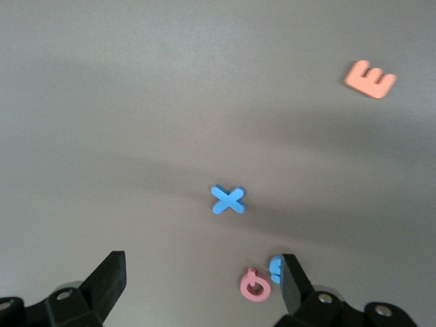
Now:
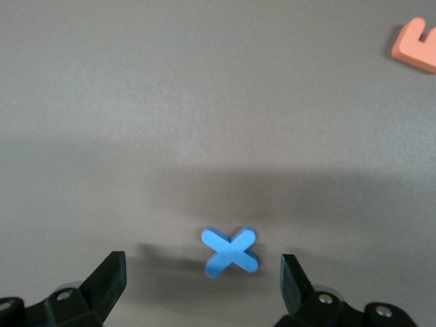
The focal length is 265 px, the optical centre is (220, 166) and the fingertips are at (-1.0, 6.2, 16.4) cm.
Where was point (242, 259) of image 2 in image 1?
[235, 205]
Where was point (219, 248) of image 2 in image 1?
[221, 197]
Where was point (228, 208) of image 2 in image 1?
[228, 173]
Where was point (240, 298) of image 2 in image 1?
[233, 226]
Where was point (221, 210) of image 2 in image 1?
[224, 175]
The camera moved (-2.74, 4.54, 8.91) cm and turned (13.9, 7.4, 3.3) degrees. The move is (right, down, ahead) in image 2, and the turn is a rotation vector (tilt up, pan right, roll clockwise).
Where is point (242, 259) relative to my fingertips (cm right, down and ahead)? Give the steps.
In image 1: (235, 205)
Lens distortion: small
Corrected for the turn = (235, 205) rotated by (-13.9, -7.4, -3.3) degrees = (205, 275)
Shift in x = 205 - 242 = -37 px
Pixels from centre = 205 - 220 = -15 px
Depth = (focal length · move right - pixels from centre · move ahead) / shift = (265 · (-2.74) - (-15) · 8.91) / (-37) = (-726.1 - (-133.65)) / (-37) = -592.45 / (-37) = 16.0 cm
Right of the camera = (x - centre x) · depth / focal length = (242 - 220) · 16.0 / 265 = 1.3 cm
Down from the camera = (y - centre y) · depth / focal length = (259 - 166) · 16.0 / 265 = 5.6 cm
Offset = (right, down, depth) - fingertips = (1.3, 5.6, 16.0) - (-1.0, 6.2, 16.4) = (2.3, -0.6, -0.4) cm
Would closing now pinch that exact spot? maybe
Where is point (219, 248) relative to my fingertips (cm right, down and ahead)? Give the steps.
In image 1: (221, 197)
Lens distortion: small
Corrected for the turn = (221, 197) rotated by (-13.9, -7.4, -3.3) degrees = (189, 267)
Shift in x = 189 - 219 = -30 px
Pixels from centre = 189 - 220 = -31 px
Depth = (focal length · move right - pixels from centre · move ahead) / shift = (265 · (-2.74) - (-31) · 8.91) / (-30) = (-726.1 - (-276.21)) / (-30) = -449.89 / (-30) = 15.0 cm
Right of the camera = (x - centre x) · depth / focal length = (219 - 220) · 15.0 / 265 = -0.1 cm
Down from the camera = (y - centre y) · depth / focal length = (248 - 166) · 15.0 / 265 = 4.6 cm
Offset = (right, down, depth) - fingertips = (-0.1, 4.6, 15.0) - (-1.0, 6.2, 16.4) = (0.9, -1.6, -1.4) cm
Would closing now pinch that exact spot? maybe
